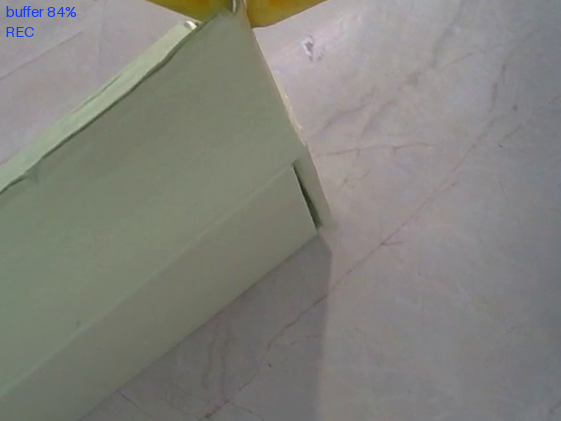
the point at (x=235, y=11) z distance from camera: 3.1 inches
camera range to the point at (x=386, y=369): 7.5 inches
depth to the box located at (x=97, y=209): 3.6 inches
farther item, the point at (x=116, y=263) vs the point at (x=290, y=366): The point at (x=290, y=366)
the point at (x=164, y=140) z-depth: 3.4 inches
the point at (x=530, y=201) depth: 7.7 inches
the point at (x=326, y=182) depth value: 8.1 inches
